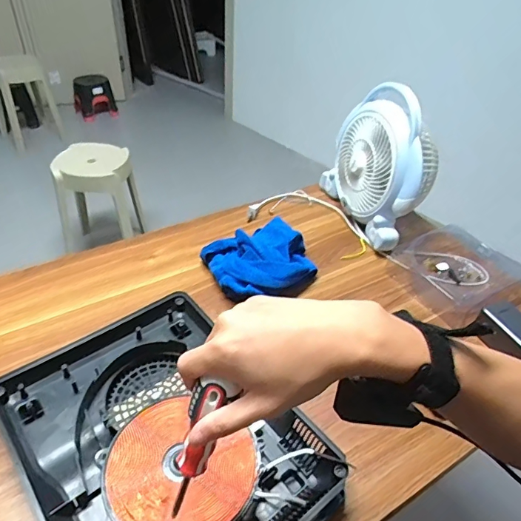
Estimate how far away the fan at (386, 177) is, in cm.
84.3
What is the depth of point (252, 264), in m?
0.702
